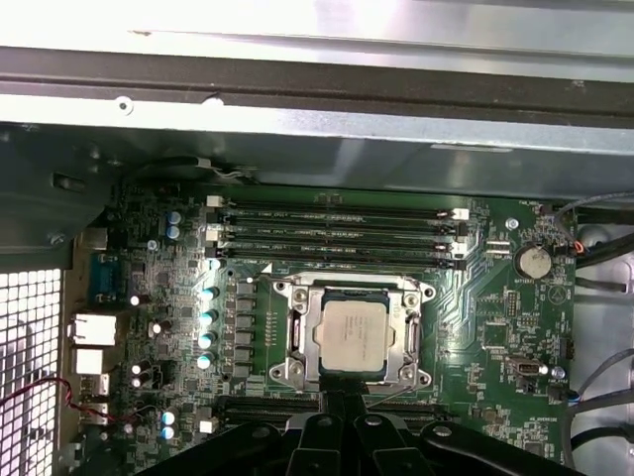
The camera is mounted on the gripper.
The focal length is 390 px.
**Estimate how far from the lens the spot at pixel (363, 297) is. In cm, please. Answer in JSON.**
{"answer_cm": 24.4}

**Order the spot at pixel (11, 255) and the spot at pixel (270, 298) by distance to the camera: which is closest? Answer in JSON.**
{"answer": "spot at pixel (11, 255)"}

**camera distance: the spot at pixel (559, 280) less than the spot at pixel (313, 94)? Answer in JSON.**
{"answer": false}

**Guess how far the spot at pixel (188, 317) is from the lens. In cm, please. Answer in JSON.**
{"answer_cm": 24.7}

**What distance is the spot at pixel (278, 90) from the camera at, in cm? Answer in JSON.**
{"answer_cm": 9.9}

